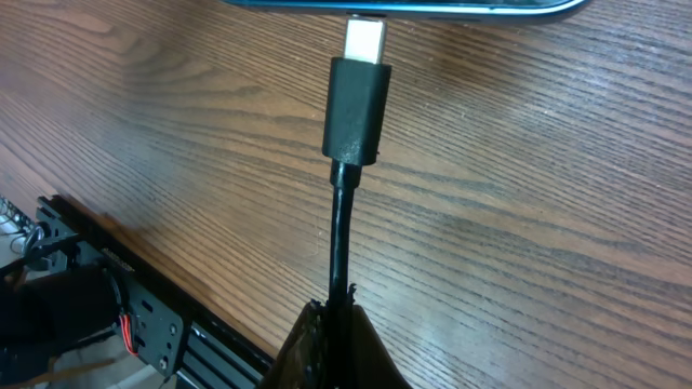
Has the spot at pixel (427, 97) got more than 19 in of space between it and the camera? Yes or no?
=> No
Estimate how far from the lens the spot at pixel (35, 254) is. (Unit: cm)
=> Around 30.8 cm.
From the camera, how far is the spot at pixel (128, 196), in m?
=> It's 0.353 m away.
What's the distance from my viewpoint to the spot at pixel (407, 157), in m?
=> Somewhere near 0.223 m.
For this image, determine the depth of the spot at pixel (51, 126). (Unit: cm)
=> Estimated at 39.7 cm.
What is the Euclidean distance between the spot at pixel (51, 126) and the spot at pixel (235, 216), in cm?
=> That's roughly 28.2 cm.
